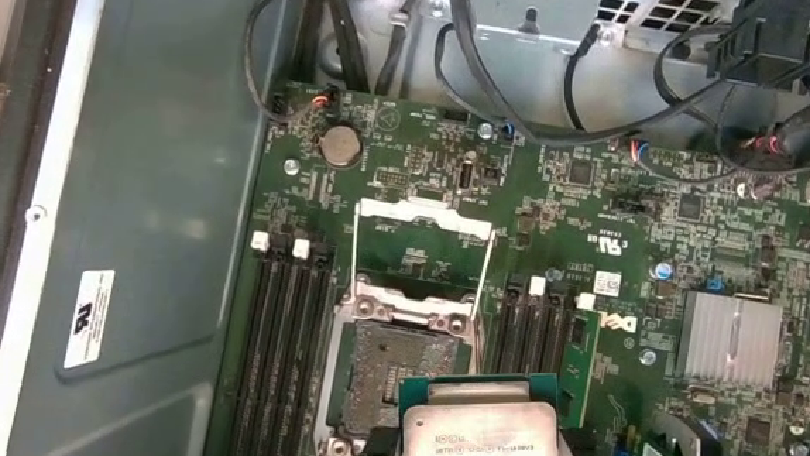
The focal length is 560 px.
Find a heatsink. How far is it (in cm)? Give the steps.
Location: (731, 335)
Edges: (682, 333), (777, 348)
Apparent span = √((777 - 682)² + (348 - 333)²) = 96 px
True span ≈ 4.6 cm
Distance from the camera = focal length · true span / apparent span = 560 · 4.6 / 96 = 26.8 cm
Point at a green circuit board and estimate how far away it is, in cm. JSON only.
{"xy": [582, 219], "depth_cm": 28.5}
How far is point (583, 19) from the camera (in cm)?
20.7
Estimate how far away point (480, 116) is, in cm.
28.5
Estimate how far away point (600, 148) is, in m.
0.287
